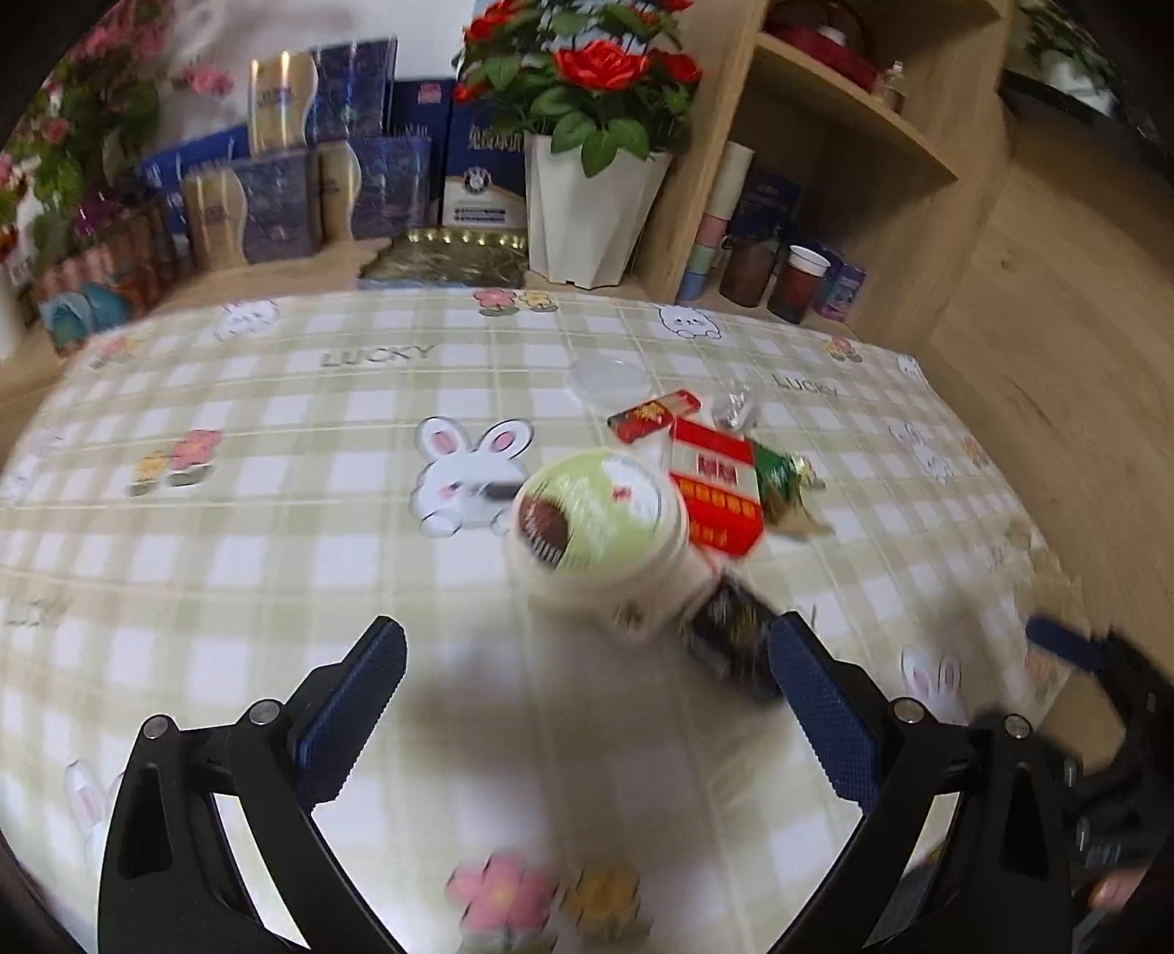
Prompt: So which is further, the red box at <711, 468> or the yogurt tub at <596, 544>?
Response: The red box

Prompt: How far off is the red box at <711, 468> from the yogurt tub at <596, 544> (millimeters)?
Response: ~94mm

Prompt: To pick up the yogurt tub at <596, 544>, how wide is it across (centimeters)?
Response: ~8.3cm

